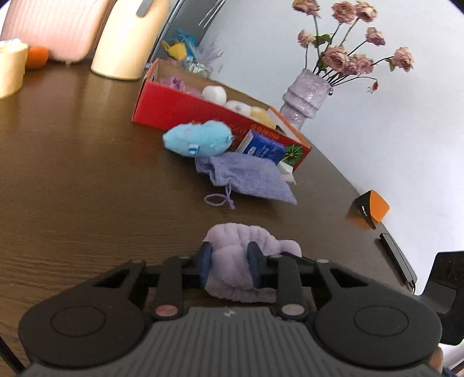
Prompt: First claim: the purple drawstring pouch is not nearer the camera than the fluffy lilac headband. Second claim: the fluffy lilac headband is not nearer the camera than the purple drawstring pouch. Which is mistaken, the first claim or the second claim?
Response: The second claim.

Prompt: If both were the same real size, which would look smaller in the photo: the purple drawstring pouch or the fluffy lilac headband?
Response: The purple drawstring pouch.

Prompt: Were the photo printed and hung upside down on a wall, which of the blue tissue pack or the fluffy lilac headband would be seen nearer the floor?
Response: The blue tissue pack.

